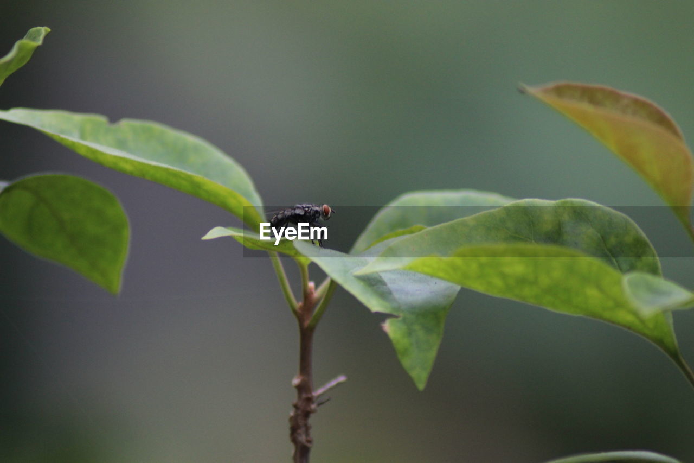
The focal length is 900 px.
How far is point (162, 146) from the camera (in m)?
0.129
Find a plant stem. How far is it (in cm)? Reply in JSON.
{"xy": [284, 281], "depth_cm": 11.8}
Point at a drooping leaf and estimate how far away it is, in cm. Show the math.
Pixel: (534, 229)
Edge pixels: (361, 270), (642, 233)
Span in the image = sqrt((642 - 361)^2 + (270 - 233)^2) = 283 px
Real span ≈ 3.3 cm
Distance from the camera = focal length * real span / span in the image = 900 * 3.3 / 283 = 10.5 cm
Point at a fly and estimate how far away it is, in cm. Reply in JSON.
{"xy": [302, 216], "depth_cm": 13.4}
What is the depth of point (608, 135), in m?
0.091
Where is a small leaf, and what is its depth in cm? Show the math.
Pixel: (424, 212)
Edge pixels: (354, 242), (513, 200)
Span in the image = sqrt((513 - 354)^2 + (242 - 200)^2) = 164 px
Real span ≈ 2.3 cm
Distance from the camera = focal length * real span / span in the image = 900 * 2.3 / 164 = 12.6 cm
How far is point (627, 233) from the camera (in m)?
0.105
